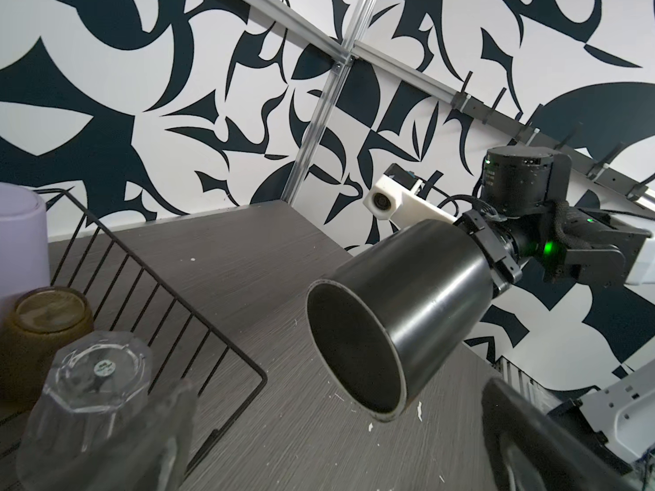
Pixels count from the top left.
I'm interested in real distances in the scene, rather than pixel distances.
Question: Give me the direct distance from the spot at (248, 147) to the spot at (161, 388).
Answer: approx. 53.5 centimetres

Question: Give me the depth of the spot at (498, 249).
Answer: approx. 23.5 centimetres

Question: Is the spot at (580, 155) nearer to the camera than the spot at (628, 424), or the other way round?
Answer: the spot at (628, 424)

Question: Has the spot at (248, 147) got more than 100 centimetres of space between it and the camera?
Answer: no

